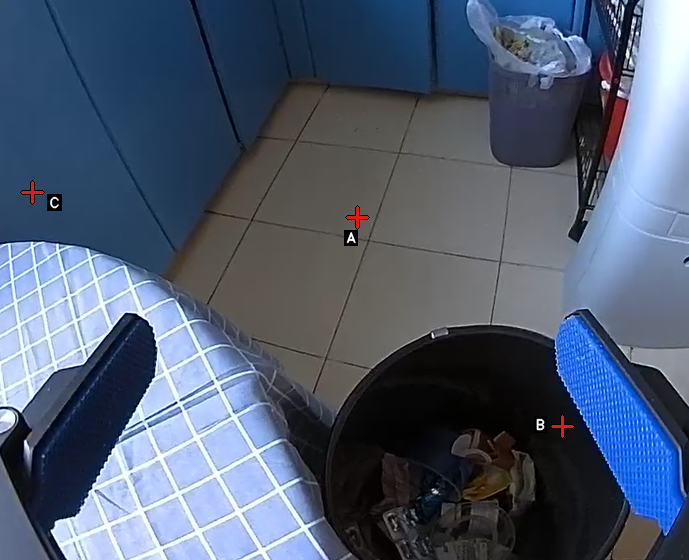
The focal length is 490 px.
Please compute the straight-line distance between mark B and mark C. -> about 0.783 m
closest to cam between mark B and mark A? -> mark B
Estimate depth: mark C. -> about 0.659 m
